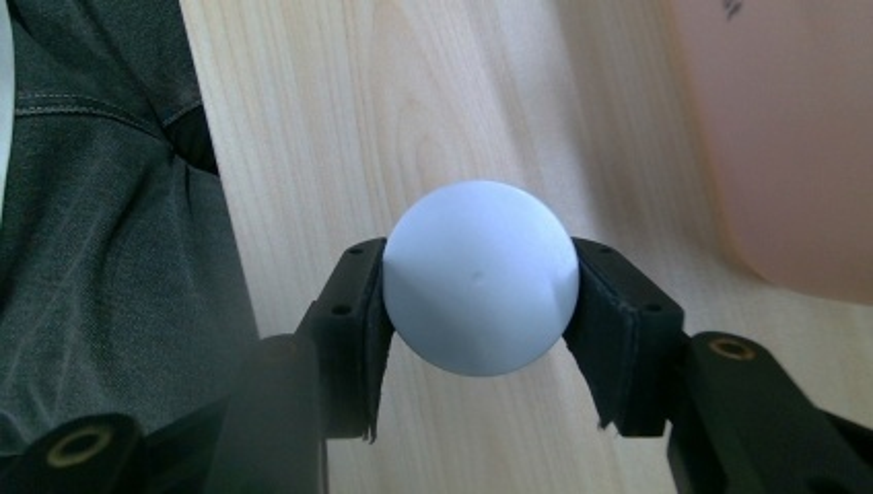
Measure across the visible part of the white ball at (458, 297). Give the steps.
Actual size ~ 3.8 cm
Opposite edges: (410, 346), (549, 208)
Apparent size = sqrt((549 - 410)**2 + (346 - 208)**2) = 196 px
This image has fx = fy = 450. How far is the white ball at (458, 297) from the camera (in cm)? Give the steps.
Distance from the camera = focal length * actual size / apparent size = 450 * 3.8 / 196 = 8.7 cm
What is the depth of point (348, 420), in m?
0.075
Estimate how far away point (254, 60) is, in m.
0.159
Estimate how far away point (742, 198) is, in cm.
12.9
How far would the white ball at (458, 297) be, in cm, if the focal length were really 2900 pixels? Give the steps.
Distance from the camera = focal length * actual size / apparent size = 2900 * 3.8 / 196 = 56.2 cm
